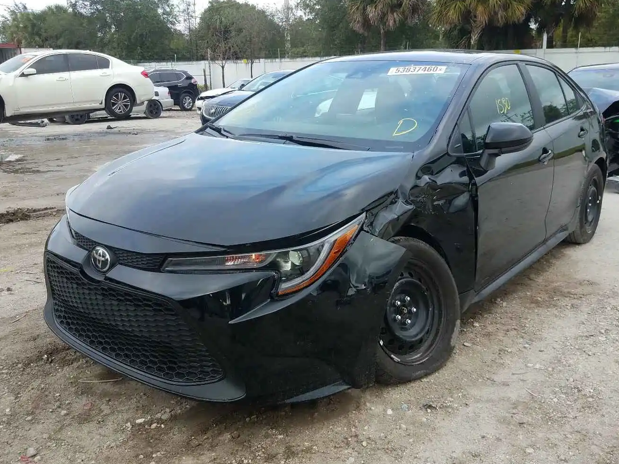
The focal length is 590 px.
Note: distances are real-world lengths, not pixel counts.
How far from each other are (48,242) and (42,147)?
1009cm

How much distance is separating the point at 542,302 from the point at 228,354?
2557mm

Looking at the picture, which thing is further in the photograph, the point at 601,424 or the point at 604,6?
the point at 604,6

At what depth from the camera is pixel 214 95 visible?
19.3 meters

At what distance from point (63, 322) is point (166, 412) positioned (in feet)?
2.14

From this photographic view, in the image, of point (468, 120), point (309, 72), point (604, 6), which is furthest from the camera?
point (604, 6)

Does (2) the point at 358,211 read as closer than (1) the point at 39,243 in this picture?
Yes

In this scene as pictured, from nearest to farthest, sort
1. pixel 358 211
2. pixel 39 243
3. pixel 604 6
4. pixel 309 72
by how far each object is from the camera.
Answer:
pixel 358 211 → pixel 309 72 → pixel 39 243 → pixel 604 6

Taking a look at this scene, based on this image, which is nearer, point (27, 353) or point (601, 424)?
point (601, 424)

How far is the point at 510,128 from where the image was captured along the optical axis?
3.02 metres

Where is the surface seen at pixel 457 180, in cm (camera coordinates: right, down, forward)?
(75, -26, 294)

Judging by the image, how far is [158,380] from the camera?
7.82 ft

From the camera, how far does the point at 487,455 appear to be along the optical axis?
2.38 metres

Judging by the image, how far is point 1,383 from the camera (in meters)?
2.96

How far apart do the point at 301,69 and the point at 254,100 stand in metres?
0.48

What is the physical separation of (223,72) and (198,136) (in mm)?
37530

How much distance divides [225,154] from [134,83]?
12.8 m

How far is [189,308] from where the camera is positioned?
2.20 meters

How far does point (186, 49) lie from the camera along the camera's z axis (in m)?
48.8

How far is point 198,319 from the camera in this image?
7.24 ft

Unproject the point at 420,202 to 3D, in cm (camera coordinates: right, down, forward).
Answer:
(52, -14, 272)

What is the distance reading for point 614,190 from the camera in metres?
7.55

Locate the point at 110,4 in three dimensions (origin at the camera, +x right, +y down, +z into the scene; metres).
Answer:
(-15.95, -18.32, 48.21)
